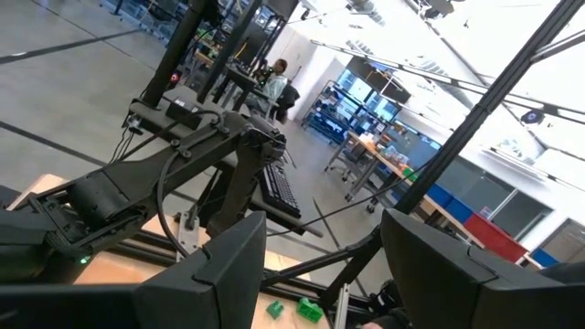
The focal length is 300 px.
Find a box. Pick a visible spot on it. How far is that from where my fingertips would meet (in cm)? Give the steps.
Where the fingertips would meet: pixel (322, 219), depth ≈ 11.0 cm
Box: pixel (455, 208), depth ≈ 342.7 cm
Ahead = object depth - fingertip depth = 342.7 - 11.0 = 331.7 cm
Right of the fingertips ≈ 186.1 cm
Down from the fingertips ≈ 46.1 cm
Straight-line distance = √(ahead² + right² + down²) = √(331.7² + 186.1² + 46.1²) = 383.1 cm
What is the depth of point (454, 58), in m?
4.481
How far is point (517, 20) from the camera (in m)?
3.301
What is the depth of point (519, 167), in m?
4.821
